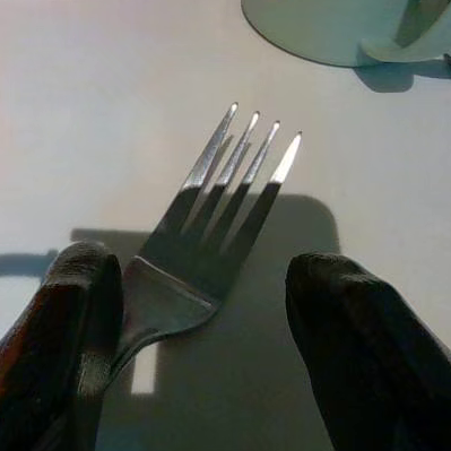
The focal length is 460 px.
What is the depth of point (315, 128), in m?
0.155
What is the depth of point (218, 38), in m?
0.183
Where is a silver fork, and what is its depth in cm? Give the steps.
Pixel: (179, 279)
Edges: (158, 225), (236, 275)
Size in pixels = √((236 − 158)² + (275 − 225)²) = 93 px
Physical size ≈ 2.5 cm
Distance from the camera = focal length × physical size ÷ size in pixels = 460 × 2.5 ÷ 93 = 12.4 cm
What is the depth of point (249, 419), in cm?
10.0
